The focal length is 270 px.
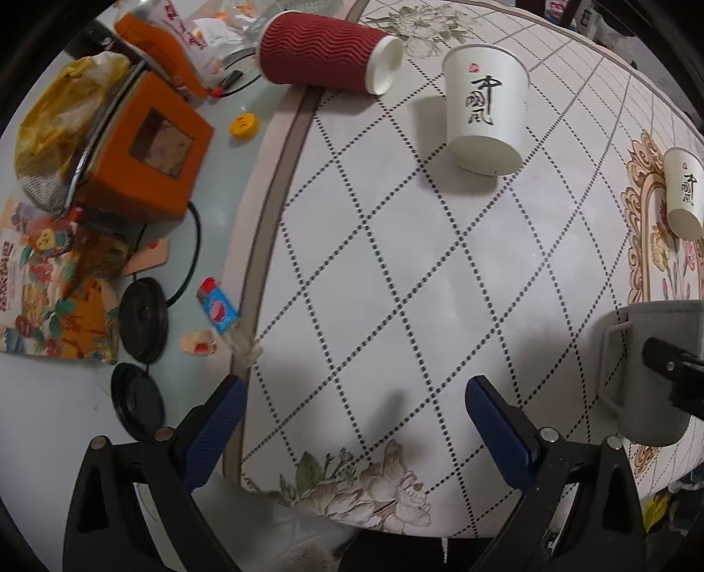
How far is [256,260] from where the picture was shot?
203mm

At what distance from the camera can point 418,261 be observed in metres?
0.179

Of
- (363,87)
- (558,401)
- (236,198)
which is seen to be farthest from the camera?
(236,198)

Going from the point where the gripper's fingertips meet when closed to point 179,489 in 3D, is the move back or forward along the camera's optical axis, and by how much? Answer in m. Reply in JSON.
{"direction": "back", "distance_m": 0.087}

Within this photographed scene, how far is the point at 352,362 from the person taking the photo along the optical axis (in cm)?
18.1

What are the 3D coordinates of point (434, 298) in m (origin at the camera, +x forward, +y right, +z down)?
(0.175, 0.053, 0.000)

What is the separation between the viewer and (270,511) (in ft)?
0.633

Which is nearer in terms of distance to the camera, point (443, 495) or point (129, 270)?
point (443, 495)

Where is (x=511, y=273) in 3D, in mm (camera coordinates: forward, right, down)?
(165, 110, -18)

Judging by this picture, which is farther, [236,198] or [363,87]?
[236,198]

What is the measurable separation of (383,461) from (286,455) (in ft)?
0.251

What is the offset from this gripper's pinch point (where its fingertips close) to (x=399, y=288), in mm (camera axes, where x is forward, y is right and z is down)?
(49, 31, -42)

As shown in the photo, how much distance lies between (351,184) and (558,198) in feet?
0.556

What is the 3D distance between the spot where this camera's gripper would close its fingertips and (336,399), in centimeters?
6.3

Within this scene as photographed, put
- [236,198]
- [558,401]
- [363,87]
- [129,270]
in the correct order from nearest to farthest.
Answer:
[558,401], [363,87], [236,198], [129,270]

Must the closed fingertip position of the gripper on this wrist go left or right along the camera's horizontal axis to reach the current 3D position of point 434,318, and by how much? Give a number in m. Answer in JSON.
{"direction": "right", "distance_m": 0.054}

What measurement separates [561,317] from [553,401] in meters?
0.062

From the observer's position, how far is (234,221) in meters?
0.216

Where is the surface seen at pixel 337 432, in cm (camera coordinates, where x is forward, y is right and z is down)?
(17.8, -1.2, 9.6)

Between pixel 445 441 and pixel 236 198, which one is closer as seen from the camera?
pixel 445 441

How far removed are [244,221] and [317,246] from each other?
73 mm

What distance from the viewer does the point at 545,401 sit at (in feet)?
0.495

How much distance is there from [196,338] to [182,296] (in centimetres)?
4.5

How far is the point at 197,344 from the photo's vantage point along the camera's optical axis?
0.689 ft

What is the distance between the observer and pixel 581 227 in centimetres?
15.5

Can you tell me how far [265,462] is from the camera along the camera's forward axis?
0.611ft

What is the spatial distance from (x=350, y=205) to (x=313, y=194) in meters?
0.033
